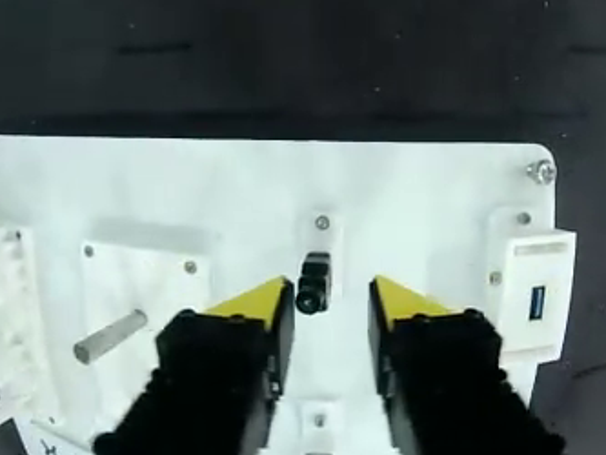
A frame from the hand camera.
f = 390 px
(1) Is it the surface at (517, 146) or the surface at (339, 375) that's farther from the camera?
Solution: The surface at (339, 375)
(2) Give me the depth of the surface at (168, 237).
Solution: 151 mm
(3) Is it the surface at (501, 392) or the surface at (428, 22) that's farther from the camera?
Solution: The surface at (428, 22)
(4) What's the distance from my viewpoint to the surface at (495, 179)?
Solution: 133 mm
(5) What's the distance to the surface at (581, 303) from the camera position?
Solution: 143 mm
